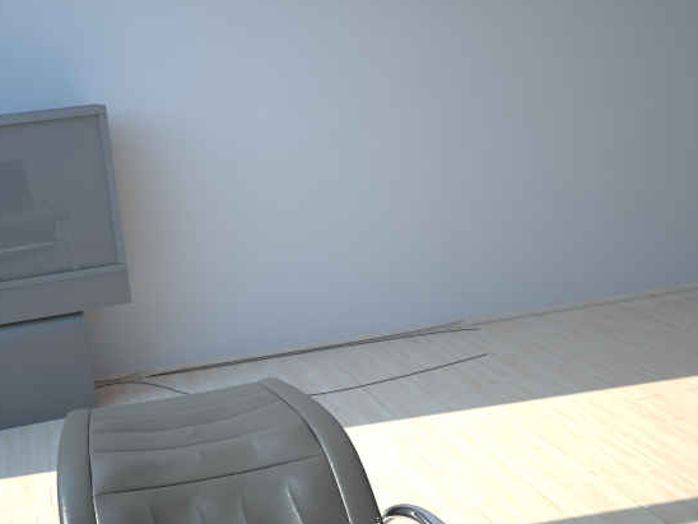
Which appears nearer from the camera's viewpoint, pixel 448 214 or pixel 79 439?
pixel 79 439

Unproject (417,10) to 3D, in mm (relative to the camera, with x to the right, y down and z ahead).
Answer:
(356, -1320, 6015)

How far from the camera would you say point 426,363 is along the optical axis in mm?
5714

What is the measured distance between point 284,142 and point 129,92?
84cm

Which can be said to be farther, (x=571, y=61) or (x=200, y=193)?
(x=571, y=61)

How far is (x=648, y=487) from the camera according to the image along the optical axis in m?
3.99

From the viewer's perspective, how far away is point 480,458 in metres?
4.39

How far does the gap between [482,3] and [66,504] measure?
4299mm

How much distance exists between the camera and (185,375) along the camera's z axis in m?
5.88

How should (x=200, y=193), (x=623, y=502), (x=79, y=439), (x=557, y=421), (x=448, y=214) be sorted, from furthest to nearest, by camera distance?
(x=448, y=214)
(x=200, y=193)
(x=557, y=421)
(x=623, y=502)
(x=79, y=439)

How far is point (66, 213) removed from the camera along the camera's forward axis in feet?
17.3

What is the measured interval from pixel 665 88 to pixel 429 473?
10.5 ft

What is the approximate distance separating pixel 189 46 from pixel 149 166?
2.09 ft

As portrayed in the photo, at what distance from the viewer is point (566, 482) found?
4093 mm

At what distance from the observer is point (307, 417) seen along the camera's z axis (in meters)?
2.84

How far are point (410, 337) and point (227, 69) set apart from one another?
1.76 metres

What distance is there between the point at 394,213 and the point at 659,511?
107 inches

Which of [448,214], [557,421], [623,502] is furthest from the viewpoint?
[448,214]

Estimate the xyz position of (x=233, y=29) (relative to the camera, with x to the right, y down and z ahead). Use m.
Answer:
(-0.59, -1.18, 5.76)

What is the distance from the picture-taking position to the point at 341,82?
596 cm

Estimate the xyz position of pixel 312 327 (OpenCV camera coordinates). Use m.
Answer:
(-0.20, 0.35, 6.13)

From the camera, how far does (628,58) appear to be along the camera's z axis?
6.40m

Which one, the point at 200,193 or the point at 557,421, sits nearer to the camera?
the point at 557,421
